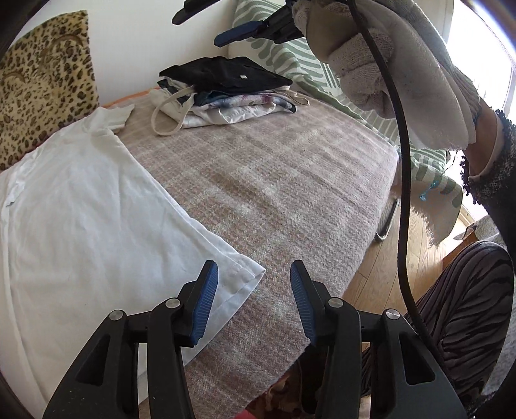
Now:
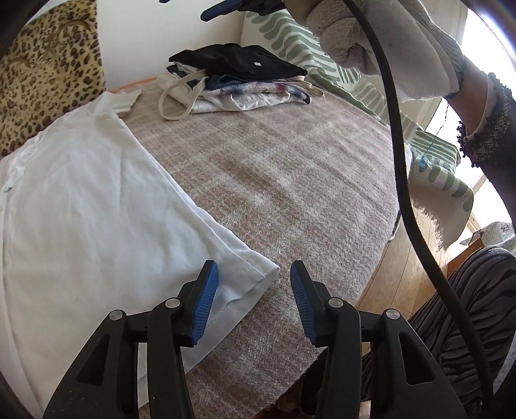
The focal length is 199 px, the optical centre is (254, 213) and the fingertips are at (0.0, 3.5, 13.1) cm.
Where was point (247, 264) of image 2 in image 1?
[238, 265]
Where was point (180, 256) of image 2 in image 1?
[178, 261]
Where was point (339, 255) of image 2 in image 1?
[321, 256]
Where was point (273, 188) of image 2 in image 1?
[259, 198]
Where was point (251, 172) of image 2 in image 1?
[238, 184]
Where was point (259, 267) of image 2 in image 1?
[249, 268]
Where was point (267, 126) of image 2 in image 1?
[253, 138]
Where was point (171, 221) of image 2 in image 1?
[168, 231]
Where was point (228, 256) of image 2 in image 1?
[221, 259]
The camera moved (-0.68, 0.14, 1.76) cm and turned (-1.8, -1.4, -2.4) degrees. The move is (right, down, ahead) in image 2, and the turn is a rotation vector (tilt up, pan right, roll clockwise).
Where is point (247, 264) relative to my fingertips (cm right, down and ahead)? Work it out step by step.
In image 1: (238, 265)
Lens distortion: small
With the camera's turn undone = (238, 265) rotated by (1.8, 1.4, 2.4) degrees = (241, 258)
Disparity in x = 241 − 247 = -6 px, too small to triangulate
Depth by eye ≈ 12.3 cm
Right of the camera = (x − centre x) × depth ÷ focal length = (247 − 254) × 12.3 ÷ 199 = -0.4 cm
Down from the camera = (y − centre y) × depth ÷ focal length = (264 − 213) × 12.3 ÷ 199 = 3.2 cm
Offset = (right, down, depth) − fingertips = (-0.4, 3.2, 12.3) − (0.0, 3.5, 13.1) = (-0.4, -0.3, -0.8) cm
Would the fingertips close on that exact spot? yes
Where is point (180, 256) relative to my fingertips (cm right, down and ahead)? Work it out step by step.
In image 1: (178, 261)
Lens distortion: small
With the camera's turn undone = (178, 261) rotated by (1.8, 1.4, 2.4) degrees = (182, 251)
Disparity in y = 251 − 256 = -5 px, too small to triangulate
Depth by eye ≈ 12.4 cm
Right of the camera ≈ -4.9 cm
Down from the camera ≈ 2.9 cm
Offset = (right, down, depth) − fingertips = (-4.9, 2.9, 12.4) − (0.0, 3.5, 13.1) = (-4.9, -0.6, -0.7) cm
Would the fingertips close on that exact spot? maybe
